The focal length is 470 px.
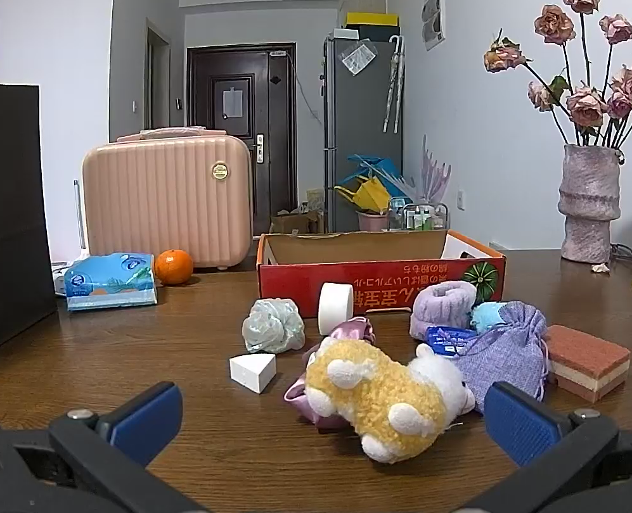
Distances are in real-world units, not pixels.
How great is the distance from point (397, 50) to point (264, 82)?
2.038 meters

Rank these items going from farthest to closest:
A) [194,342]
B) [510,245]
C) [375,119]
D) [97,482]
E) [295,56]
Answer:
[295,56] → [375,119] → [510,245] → [194,342] → [97,482]

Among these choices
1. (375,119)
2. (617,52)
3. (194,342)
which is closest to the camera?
(194,342)

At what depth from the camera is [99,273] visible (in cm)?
61.6

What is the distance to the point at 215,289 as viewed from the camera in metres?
0.718

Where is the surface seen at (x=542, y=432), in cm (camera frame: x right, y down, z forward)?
(5.6, 4.3, 10.1)

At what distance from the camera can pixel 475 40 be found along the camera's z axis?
1867mm

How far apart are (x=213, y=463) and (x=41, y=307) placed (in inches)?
16.44

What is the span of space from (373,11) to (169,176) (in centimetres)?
356.2

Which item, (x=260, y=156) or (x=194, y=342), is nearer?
(x=194, y=342)

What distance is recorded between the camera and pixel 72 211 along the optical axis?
2812 millimetres

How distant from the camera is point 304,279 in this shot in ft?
1.870

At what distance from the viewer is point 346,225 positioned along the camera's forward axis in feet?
11.183

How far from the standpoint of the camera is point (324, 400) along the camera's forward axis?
301 millimetres

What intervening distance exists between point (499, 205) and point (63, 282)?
5.241 ft

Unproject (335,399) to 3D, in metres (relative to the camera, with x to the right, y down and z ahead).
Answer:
(0.012, 0.093, 0.298)

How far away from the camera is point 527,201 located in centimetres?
153.5

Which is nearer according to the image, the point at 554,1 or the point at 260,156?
the point at 554,1

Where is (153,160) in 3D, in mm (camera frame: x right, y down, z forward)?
(-277, -164, 763)

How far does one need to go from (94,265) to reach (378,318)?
404 millimetres

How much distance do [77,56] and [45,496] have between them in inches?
127.32

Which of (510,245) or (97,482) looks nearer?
(97,482)

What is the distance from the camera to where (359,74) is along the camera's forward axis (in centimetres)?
318.6
